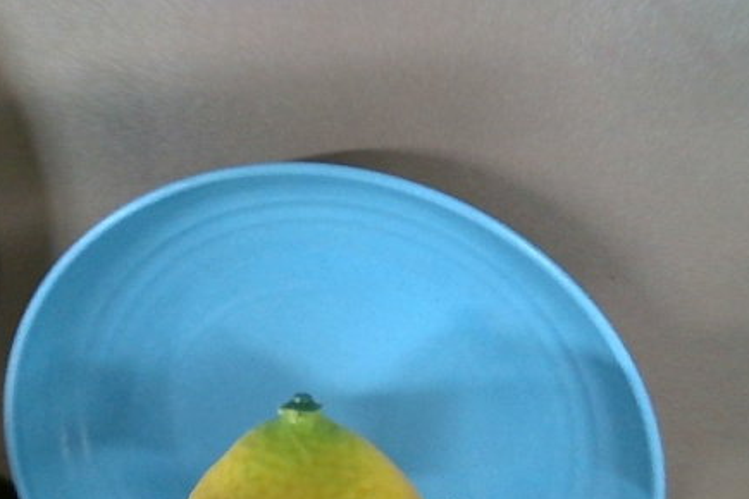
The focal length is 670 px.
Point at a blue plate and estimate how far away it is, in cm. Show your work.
Position in the image: (238, 289)
Opposite edges: (12, 356), (649, 406)
Size in the image = √((649 − 12)² + (406 − 356)²) = 639 px
Actual size ≈ 17.4 cm
Distance from the camera = focal length × actual size / size in the image = 670 × 17.4 / 639 = 18.2 cm
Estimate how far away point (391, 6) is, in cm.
17.1
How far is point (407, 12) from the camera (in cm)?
17.0
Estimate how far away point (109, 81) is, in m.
0.190
